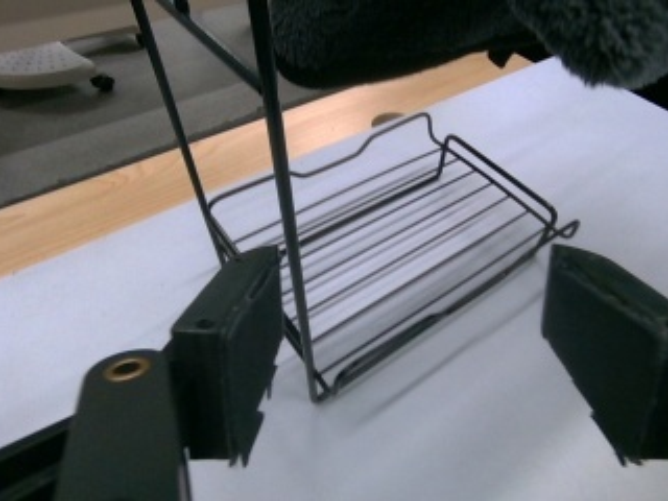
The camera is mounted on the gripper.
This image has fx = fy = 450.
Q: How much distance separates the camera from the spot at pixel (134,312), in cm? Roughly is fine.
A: 30 centimetres or so.
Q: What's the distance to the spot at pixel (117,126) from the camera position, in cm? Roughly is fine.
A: I'd say 148 centimetres.
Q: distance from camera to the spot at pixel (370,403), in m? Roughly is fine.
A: That's 0.26 metres.
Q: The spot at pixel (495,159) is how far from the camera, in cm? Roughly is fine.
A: Close to 41 centimetres.
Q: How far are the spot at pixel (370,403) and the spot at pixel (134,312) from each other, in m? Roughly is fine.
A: That's roughly 0.16 metres.
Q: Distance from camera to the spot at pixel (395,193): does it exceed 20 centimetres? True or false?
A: True.
